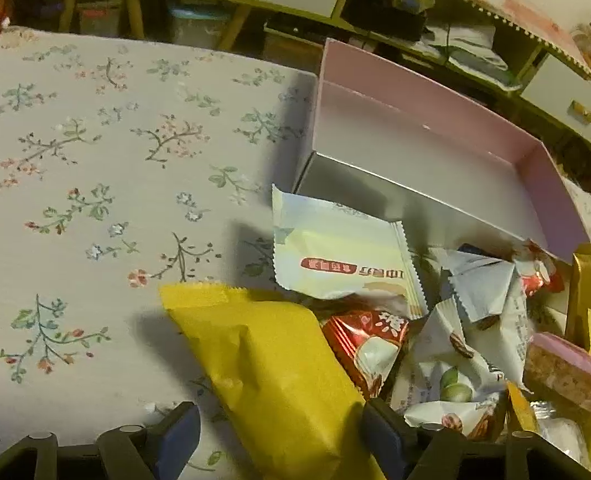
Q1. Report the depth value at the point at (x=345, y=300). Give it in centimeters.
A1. approx. 18cm

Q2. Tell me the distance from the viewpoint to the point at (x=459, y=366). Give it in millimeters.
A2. approx. 157mm

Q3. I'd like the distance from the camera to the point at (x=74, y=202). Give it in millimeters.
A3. approx. 216mm

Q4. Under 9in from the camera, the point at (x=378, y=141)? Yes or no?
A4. no

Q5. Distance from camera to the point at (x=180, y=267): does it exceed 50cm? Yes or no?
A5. no

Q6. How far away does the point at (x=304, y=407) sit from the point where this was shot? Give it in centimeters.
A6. approx. 13cm

